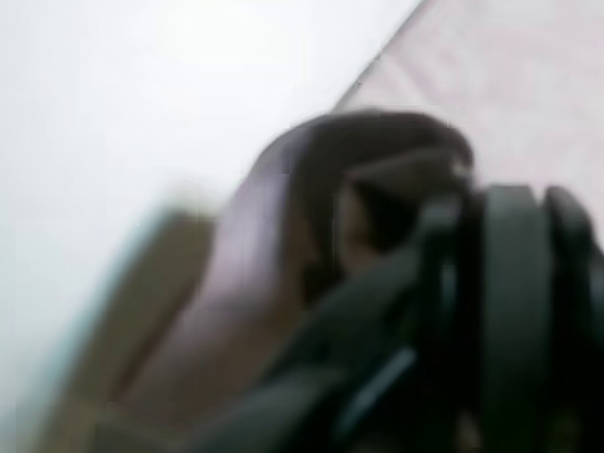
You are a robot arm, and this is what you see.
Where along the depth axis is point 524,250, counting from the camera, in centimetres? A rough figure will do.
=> 10 cm
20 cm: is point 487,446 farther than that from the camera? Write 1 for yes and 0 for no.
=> 0
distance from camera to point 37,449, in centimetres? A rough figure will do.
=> 14 cm
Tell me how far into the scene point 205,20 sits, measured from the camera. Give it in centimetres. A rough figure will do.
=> 16 cm
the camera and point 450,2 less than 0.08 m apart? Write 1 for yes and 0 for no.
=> 0
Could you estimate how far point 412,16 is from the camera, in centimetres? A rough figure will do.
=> 18 cm
